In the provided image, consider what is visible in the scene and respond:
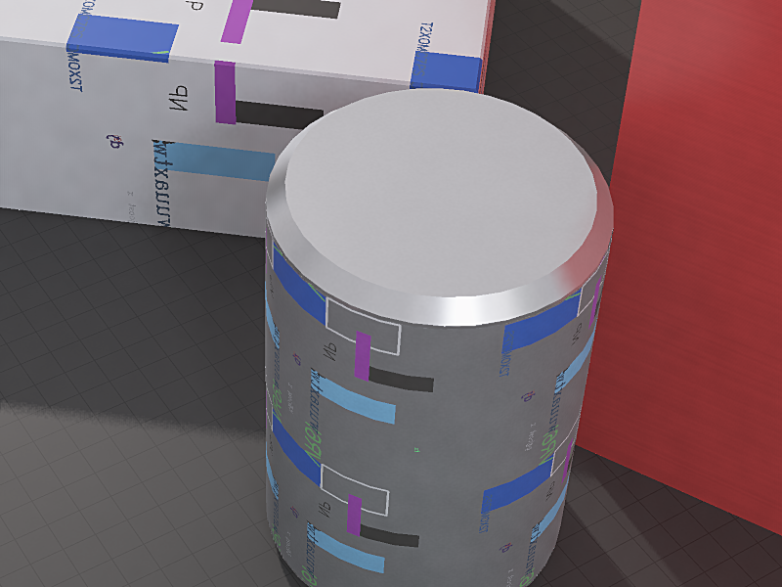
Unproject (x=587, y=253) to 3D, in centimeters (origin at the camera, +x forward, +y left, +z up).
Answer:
(38.5, -4.1, 0.8)

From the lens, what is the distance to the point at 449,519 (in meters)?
0.415

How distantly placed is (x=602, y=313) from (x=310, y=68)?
106 mm

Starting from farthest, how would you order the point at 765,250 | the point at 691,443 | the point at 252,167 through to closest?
the point at 252,167 > the point at 691,443 > the point at 765,250

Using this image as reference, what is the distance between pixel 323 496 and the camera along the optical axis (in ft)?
1.384

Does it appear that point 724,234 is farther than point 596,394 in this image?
No

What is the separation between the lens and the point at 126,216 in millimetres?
540

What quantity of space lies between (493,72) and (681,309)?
0.588 feet

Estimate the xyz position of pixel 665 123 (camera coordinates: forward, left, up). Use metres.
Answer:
(0.409, -0.060, 0.037)

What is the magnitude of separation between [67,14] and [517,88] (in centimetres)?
15.5

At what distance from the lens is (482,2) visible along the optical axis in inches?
20.52

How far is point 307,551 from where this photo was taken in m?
0.441

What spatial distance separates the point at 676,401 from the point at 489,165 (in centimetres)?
9.6

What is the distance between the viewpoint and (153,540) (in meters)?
0.463

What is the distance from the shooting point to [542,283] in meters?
0.377

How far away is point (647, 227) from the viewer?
431 mm

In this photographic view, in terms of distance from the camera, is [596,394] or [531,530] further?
[596,394]

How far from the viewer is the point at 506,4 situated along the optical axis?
0.627m

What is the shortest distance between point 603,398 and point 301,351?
0.355 feet

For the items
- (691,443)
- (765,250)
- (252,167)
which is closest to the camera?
(765,250)

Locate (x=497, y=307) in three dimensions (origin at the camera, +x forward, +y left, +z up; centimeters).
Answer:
(37.3, -2.1, -0.3)

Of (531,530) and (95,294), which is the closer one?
(531,530)
